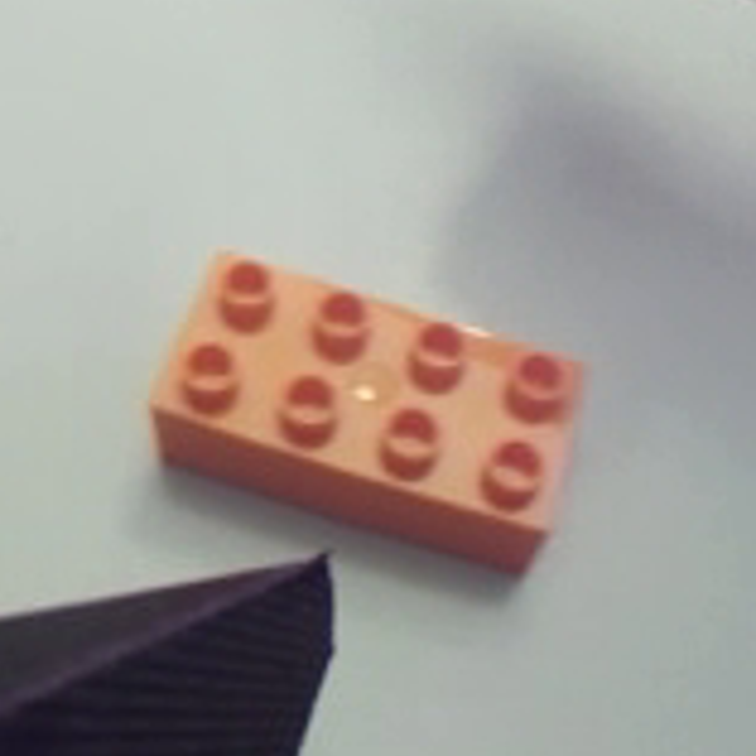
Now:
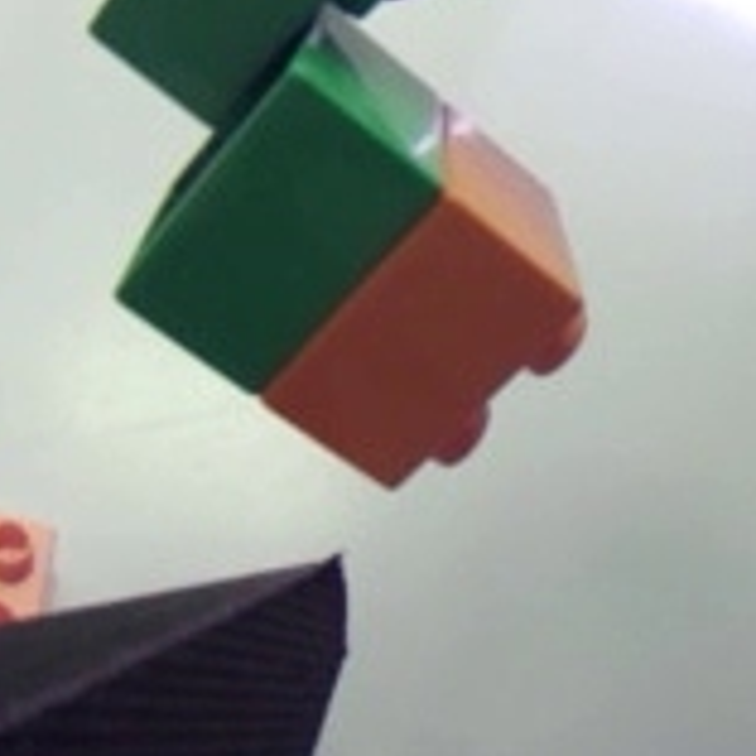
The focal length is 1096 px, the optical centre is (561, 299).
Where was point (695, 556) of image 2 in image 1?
out of view
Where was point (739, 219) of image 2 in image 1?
out of view
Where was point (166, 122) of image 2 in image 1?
out of view
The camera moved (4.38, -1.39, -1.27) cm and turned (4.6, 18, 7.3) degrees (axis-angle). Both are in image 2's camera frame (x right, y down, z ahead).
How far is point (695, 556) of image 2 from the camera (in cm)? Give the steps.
Match in image 1: out of view, so can't triangulate
Estimated depth ≈ 26.2 cm
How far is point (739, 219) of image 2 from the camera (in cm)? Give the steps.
Match in image 1: out of view, so can't triangulate
Estimated depth ≈ 36.8 cm
